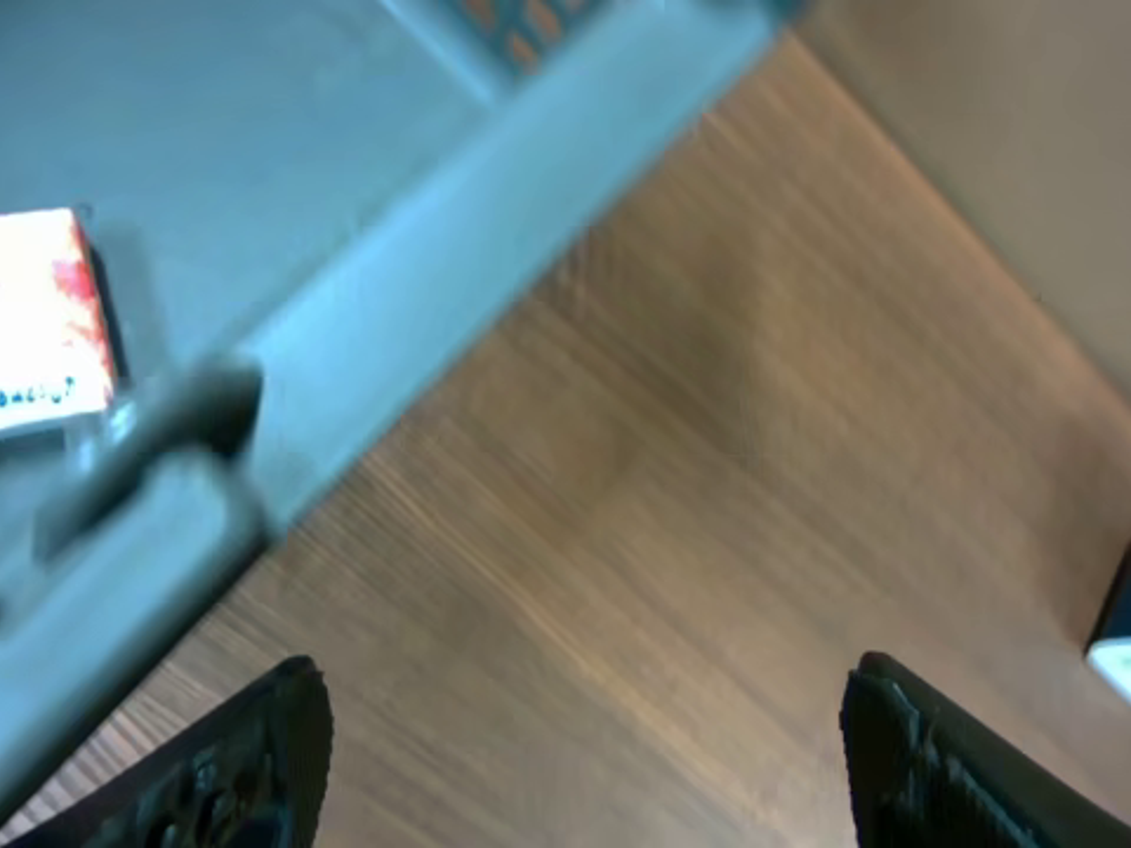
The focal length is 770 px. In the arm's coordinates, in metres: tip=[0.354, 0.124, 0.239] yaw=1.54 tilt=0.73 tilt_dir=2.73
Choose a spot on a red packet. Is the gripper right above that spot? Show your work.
Red packet: pixel (1, 290)
Going straight down, the gripper lands at: (399, 617)
Error right in the image ≈ -0.151 m
Error up in the image ≈ 0.114 m
Image right, in the arm's axes = (cos(yaw), sin(yaw)) = (cos(1.54), sin(1.54)) = (0.031, 1.000)
Image up, in the arm's axes = (-sin(yaw), cos(yaw)) = (-1.000, 0.031)
Move = error right × image right + error up × image up = -0.151 × (0.031, 1.000) + 0.114 × (-1.000, 0.031) = (-0.119, -0.147) m
Goal = tip + move = (0.354, 0.124) + (-0.119, -0.147) = (0.235, -0.023) m
Distance to move = √((-0.119)² + (-0.147)²) = 0.189 m
Lined up (within 0.02 m)? 0.189 ≥ 0.02, so no
